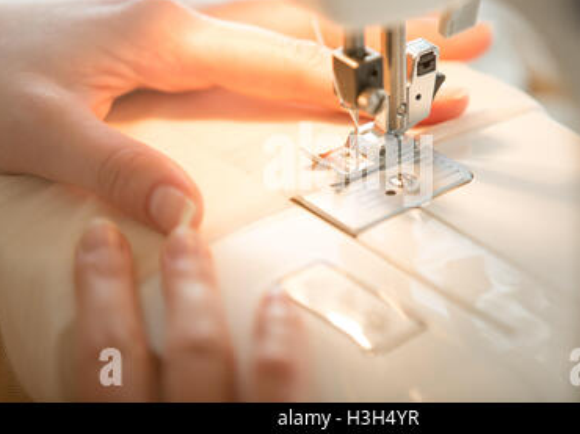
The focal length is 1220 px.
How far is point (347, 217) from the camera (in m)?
0.324
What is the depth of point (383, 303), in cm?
30.1
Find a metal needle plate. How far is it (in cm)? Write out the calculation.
Position in the image: (384, 191)
Opposite edges: (308, 209), (467, 169)
Apparent size = sqrt((467 - 308)^2 + (209 - 169)^2) = 164 px
Physical size ≈ 4.5 cm
Depth = focal length * physical size / apparent size = 1220 * 4.5 / 164 = 33.5 cm
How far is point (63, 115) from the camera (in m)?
0.337
